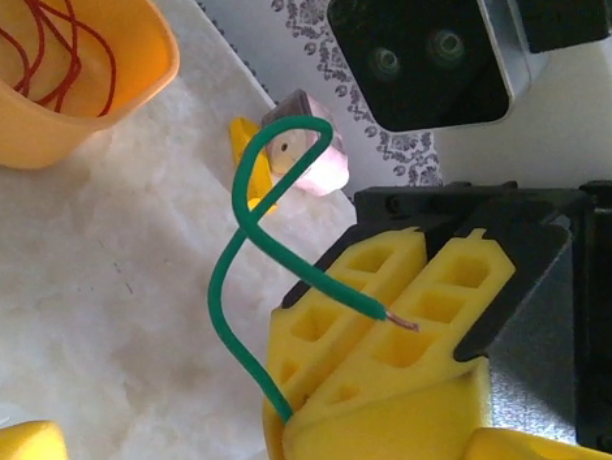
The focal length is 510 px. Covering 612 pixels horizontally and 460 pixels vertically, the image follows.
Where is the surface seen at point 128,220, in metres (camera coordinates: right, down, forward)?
(-0.117, -0.006, 0.331)

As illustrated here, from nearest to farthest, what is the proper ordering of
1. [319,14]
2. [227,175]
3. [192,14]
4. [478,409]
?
[478,409] → [227,175] → [192,14] → [319,14]

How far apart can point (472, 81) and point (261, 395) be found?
0.28 m

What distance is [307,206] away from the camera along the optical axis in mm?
521

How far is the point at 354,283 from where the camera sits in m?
0.12

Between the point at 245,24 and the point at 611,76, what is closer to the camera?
the point at 611,76

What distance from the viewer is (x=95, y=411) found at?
0.828ft

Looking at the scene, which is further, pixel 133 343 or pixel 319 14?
pixel 319 14

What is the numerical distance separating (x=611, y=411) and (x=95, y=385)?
0.23 metres

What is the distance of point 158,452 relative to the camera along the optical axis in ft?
0.88

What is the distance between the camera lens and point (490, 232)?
119 mm

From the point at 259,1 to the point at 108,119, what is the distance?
0.39 meters

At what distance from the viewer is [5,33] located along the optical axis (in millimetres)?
313

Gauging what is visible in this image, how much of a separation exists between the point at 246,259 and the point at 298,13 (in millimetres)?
326

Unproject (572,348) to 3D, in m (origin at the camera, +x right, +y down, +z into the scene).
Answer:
(0.057, 0.026, 0.113)

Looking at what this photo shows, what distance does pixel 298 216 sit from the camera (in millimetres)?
498

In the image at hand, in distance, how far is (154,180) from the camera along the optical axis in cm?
36.8

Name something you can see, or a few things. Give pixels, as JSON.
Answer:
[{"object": "thin green cable", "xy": [218, 282]}]
